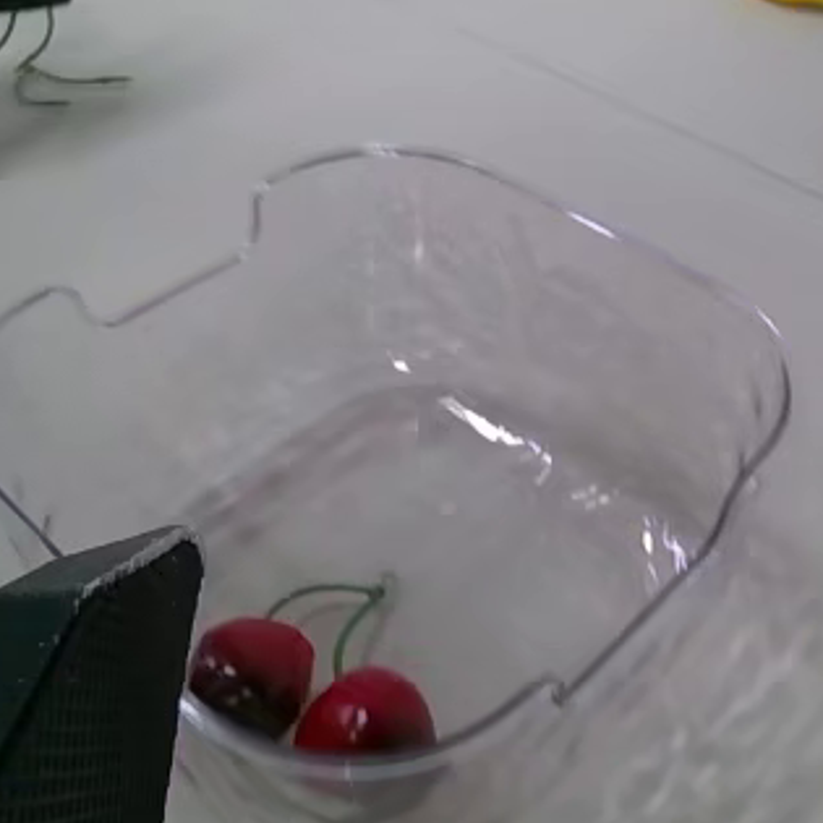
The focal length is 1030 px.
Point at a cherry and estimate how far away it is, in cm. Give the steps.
Position in the image: (252, 667)
Endpoints: (233, 719), (273, 619)
Size in pixels = √((273 − 233)² + (719 − 619)²) = 108 px
Real size ≈ 2.3 cm
Depth = focal length × real size ÷ size in pixels = 1030 × 2.3 ÷ 108 = 21.9 cm
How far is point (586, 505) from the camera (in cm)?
28.2
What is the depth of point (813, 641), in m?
0.251
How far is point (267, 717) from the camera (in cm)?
21.8
